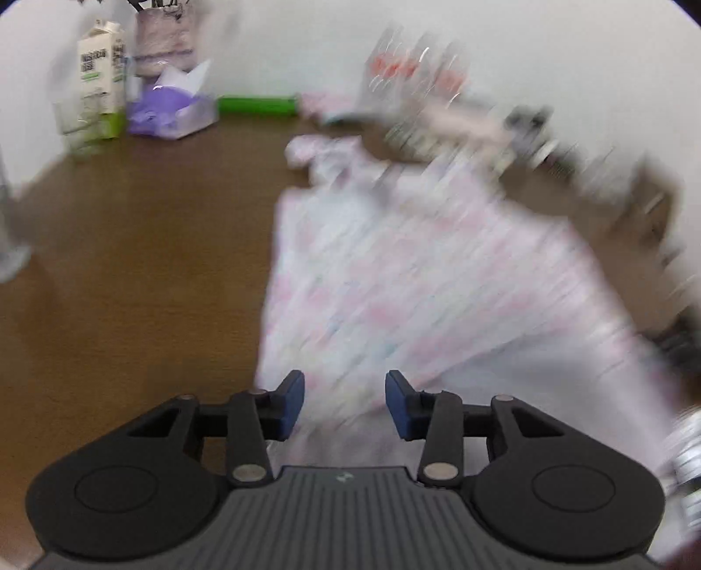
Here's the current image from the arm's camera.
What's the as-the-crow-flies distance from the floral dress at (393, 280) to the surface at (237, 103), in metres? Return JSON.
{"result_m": 0.53}
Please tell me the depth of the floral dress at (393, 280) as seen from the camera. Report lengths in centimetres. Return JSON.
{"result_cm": 26}
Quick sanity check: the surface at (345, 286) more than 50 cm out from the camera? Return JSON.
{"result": false}
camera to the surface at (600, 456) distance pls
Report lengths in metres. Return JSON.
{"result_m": 0.05}
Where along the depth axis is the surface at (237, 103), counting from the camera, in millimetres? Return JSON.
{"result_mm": 540}
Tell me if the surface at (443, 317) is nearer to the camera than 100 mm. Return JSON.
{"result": false}
